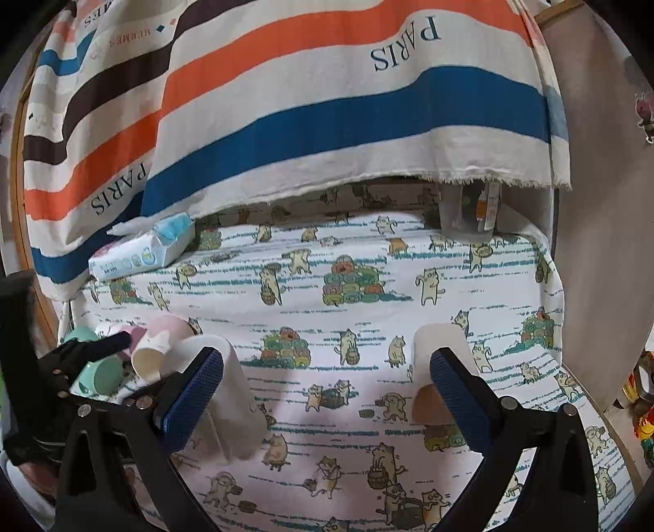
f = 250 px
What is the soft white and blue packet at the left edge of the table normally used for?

Wiping and cleaning

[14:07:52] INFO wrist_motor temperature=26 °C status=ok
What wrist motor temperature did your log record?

26 °C

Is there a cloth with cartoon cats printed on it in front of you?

Yes

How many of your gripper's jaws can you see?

Two

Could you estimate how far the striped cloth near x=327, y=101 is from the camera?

about 247 millimetres

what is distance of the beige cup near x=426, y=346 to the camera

about 248 millimetres

